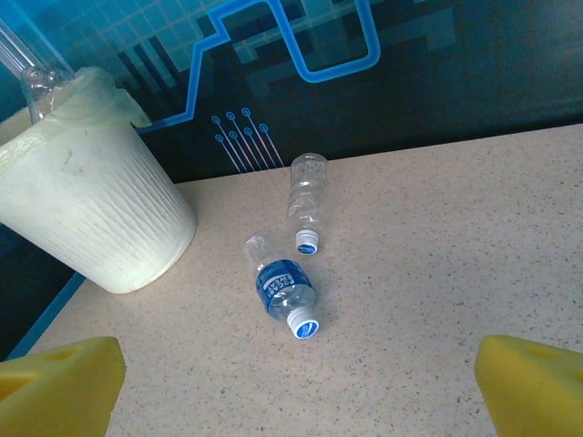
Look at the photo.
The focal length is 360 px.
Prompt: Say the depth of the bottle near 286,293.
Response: Depth: 40.4 centimeters.

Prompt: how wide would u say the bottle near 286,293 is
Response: roughly 6.1 centimeters

